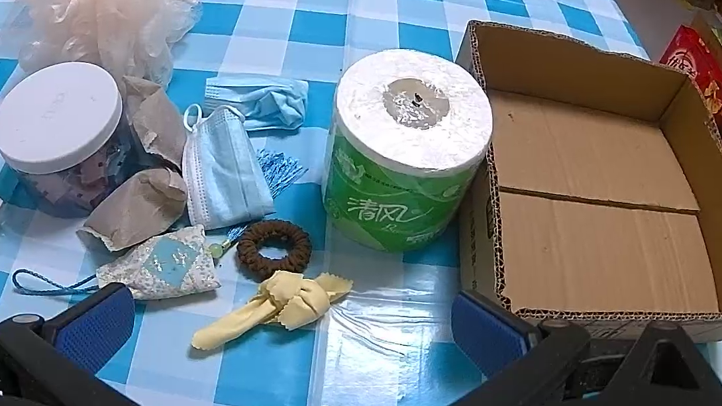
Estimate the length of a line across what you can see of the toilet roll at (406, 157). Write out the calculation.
True span ≈ 13.2 cm
Opposite edges: (392, 250), (422, 53)
Span in the image = √((422 − 392)² + (250 − 53)²) = 199 px
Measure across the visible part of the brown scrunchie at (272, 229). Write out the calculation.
True span ≈ 4.9 cm
Opposite edges: (237, 255), (310, 241)
Span in the image = √((310 − 237)² + (255 − 241)²) = 74 px
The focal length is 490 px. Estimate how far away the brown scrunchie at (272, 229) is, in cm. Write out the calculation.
Depth = focal length × true span / span in the image = 490 × 4.9 / 74 = 32.4 cm
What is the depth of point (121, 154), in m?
0.349
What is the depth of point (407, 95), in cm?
28.6
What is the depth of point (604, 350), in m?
0.086
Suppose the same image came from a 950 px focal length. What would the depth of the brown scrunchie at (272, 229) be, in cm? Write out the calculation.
Depth = focal length × true span / span in the image = 950 × 4.9 / 74 = 62.9 cm
